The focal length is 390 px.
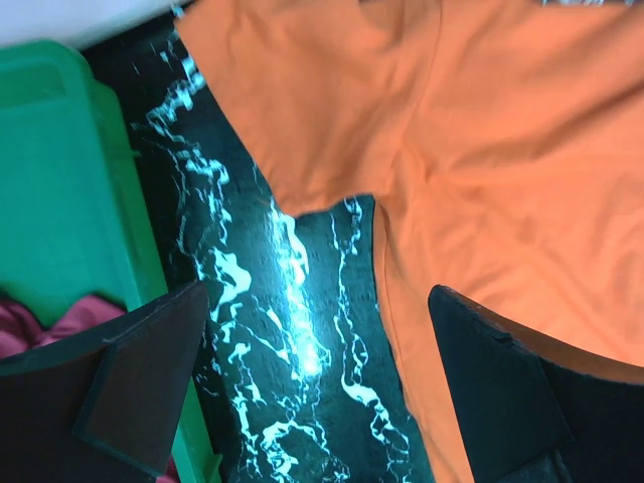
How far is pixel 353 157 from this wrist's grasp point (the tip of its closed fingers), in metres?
0.135

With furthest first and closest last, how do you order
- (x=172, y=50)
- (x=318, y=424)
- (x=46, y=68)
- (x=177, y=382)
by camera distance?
1. (x=318, y=424)
2. (x=172, y=50)
3. (x=46, y=68)
4. (x=177, y=382)

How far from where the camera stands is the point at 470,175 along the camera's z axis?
10.46 inches

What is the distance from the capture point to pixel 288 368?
0.313 meters

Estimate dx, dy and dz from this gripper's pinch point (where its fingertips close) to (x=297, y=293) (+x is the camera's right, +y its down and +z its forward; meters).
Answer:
(-0.018, 0.017, 0.150)

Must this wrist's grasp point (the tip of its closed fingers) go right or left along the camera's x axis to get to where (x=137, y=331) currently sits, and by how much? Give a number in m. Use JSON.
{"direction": "left", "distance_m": 0.043}

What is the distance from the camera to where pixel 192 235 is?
0.963 ft

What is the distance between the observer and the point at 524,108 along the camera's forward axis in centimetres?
25.2

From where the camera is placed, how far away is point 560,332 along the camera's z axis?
0.960ft

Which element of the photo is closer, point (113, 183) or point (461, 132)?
point (113, 183)

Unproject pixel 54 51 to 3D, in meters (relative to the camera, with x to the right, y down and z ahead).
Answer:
(-0.146, -0.105, 0.210)

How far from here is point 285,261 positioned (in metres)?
0.294

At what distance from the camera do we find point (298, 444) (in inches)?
12.91

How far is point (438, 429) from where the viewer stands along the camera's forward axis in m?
0.311

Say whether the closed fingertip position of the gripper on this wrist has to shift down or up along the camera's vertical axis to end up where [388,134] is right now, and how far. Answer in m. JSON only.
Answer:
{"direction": "up", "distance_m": 0.090}

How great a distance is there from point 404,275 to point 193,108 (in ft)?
0.628

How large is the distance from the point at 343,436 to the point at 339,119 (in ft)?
0.822

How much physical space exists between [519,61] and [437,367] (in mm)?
220

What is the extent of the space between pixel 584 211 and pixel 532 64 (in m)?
0.108

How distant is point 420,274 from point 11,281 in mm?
317

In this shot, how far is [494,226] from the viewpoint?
0.278 metres

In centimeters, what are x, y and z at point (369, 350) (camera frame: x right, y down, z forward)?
(3.6, 8.2, 30.6)

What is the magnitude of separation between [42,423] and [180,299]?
6.1cm

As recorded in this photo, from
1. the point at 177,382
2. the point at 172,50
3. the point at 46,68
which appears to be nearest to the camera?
the point at 177,382

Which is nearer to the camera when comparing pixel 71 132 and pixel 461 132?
pixel 461 132

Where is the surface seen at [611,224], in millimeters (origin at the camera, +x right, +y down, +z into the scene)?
(204, -14, 275)

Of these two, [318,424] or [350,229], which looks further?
[318,424]
